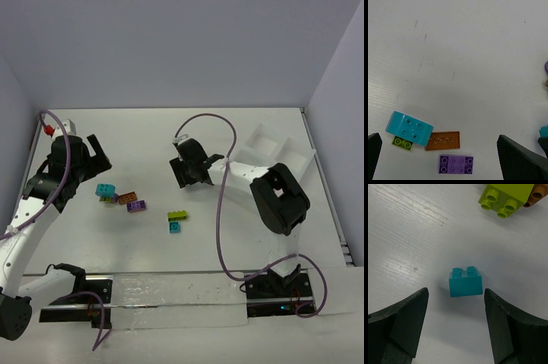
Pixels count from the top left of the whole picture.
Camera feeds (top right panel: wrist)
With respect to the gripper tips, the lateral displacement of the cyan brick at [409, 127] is 4.6cm to the left.
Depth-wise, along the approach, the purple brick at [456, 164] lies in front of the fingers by 7.8cm.
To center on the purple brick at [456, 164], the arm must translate right.
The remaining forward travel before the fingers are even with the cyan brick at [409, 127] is 8.1cm.
